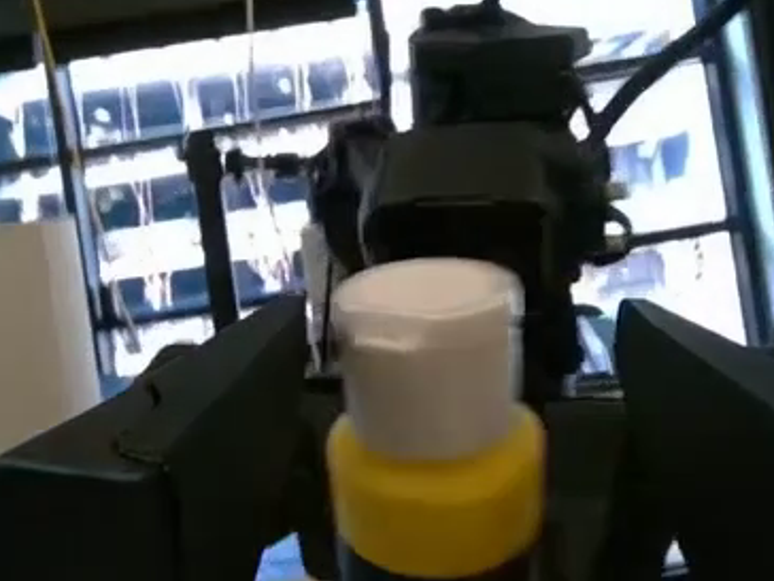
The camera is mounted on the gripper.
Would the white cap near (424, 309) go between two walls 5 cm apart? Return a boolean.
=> True
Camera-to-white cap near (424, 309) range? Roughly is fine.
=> Approximately 10 cm.
